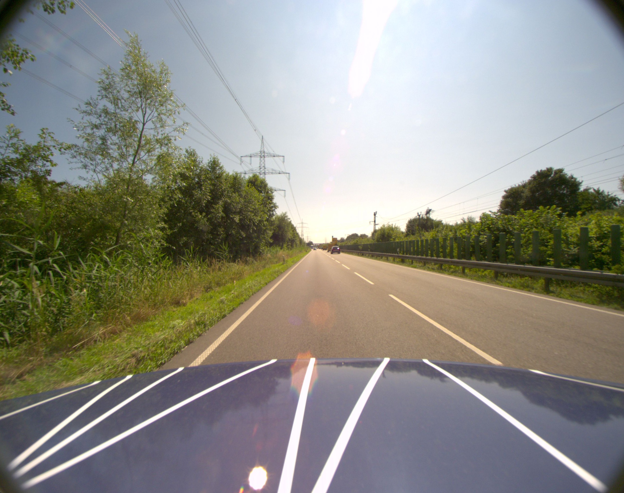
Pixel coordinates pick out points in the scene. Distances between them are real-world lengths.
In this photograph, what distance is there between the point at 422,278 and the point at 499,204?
1938 inches

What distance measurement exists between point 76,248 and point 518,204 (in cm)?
5670

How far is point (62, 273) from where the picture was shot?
19.4 ft

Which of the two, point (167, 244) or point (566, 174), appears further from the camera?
point (566, 174)

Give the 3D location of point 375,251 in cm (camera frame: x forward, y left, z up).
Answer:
(2743, -785, -36)

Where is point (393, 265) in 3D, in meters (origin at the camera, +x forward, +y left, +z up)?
(17.26, -6.34, -1.29)

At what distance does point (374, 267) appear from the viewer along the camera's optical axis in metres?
15.8

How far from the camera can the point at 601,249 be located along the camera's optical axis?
26.3 feet

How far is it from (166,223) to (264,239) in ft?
45.2

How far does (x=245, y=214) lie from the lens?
16.3 meters

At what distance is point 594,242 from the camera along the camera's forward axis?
26.9 feet

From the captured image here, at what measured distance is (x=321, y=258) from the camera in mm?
29315

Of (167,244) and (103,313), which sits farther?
(167,244)

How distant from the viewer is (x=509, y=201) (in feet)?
145

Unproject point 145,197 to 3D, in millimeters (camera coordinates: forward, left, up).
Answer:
(8507, 6518, 1973)

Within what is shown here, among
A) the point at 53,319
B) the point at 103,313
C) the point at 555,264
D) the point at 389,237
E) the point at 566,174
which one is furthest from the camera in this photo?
the point at 566,174

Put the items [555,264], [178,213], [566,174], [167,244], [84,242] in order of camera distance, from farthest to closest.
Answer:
[566,174] > [178,213] > [167,244] > [555,264] > [84,242]

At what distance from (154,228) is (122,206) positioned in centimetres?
230

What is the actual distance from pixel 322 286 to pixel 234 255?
32.6 ft

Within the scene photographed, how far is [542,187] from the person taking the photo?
125 ft

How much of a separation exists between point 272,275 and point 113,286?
24.9ft

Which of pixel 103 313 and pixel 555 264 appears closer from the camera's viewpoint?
pixel 103 313

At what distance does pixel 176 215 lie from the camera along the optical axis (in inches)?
490
